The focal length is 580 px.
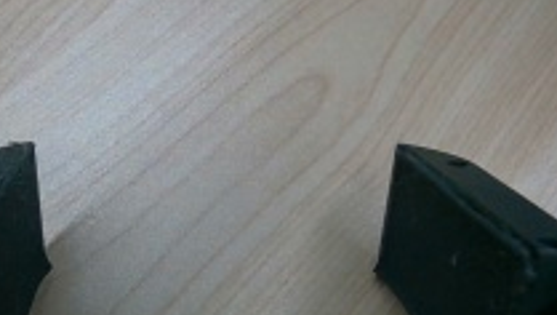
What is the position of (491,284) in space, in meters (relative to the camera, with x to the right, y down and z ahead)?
(0.026, 0.016, 0.075)

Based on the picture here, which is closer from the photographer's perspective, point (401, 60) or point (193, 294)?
point (193, 294)

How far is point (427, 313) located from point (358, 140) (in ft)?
0.14

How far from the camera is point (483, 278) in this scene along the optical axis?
0.251 feet

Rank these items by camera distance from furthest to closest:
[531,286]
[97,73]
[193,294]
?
[97,73], [193,294], [531,286]

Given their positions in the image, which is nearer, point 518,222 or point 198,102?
point 518,222

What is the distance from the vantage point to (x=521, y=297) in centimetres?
7.1

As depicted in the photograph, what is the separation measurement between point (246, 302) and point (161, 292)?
15 millimetres

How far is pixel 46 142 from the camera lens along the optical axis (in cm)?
11.1

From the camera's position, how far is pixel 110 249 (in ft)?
0.34

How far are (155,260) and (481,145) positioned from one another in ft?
0.23

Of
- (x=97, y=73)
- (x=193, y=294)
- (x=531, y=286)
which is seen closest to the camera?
(x=531, y=286)

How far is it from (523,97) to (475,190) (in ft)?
0.20

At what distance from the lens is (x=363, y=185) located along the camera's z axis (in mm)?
118

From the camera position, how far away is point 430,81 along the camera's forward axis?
134 millimetres

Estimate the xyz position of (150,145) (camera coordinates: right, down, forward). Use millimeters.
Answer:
(-26, -2, 114)

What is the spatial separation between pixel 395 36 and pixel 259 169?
0.05m

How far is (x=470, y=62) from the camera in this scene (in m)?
0.14

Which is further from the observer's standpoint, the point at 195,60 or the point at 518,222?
the point at 195,60

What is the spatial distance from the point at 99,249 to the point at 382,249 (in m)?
0.05

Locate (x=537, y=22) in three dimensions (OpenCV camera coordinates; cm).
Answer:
(5.8, -3.0, 14.8)

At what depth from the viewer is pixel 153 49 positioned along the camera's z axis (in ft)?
0.41

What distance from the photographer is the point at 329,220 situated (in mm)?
113
